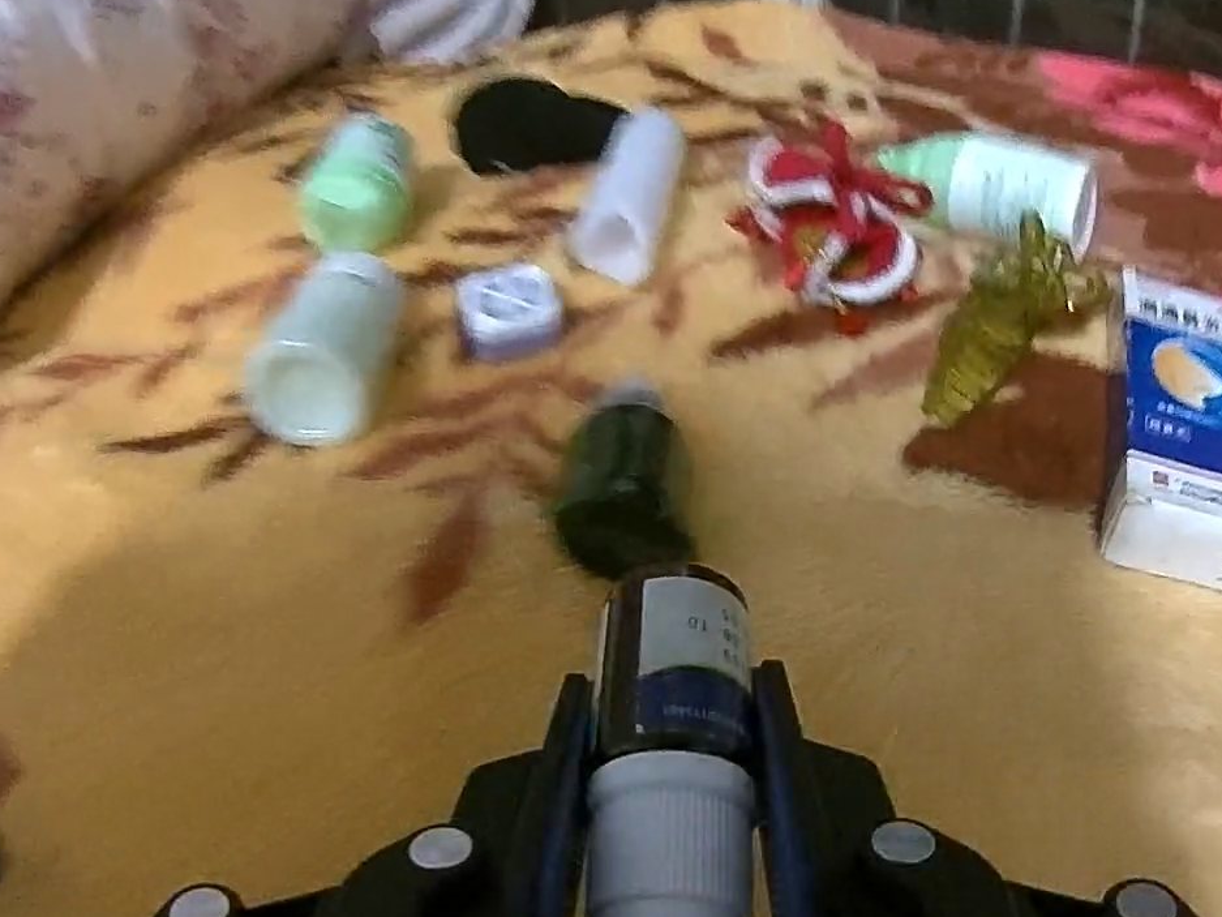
**Question:** If the image is revealed gradually from the bottom up, which of the white cap at (674, 771) or the white tube at (629, 209) appears first?
**Answer:** The white cap

**Question:** If one person said the white cap at (674, 771) is left of the white-labelled bottle at (1006, 184) and another said the white-labelled bottle at (1006, 184) is left of the white cap at (674, 771), which claim would be right, the second claim or the first claim?
**Answer:** The first claim

**Question:** Which way should the red ornament at (830, 223) be pushed to move it toward the nearest side edge of the photo, right or left?
**Answer:** Right

**Question:** Would the horizontal pixel coordinate of the centre be smaller than that of the gold ornament at (995, 341)?
**Answer:** Yes

**Question:** If you spun the picture half a turn, which of the white tube at (629, 209) or the dark green bottle at (621, 485) would sit lower in the frame?
**Answer:** The white tube

**Question:** If the image were rotated 90 degrees clockwise, would the gold ornament at (995, 341) be above or below the dark green bottle at (621, 485)?
**Answer:** Below

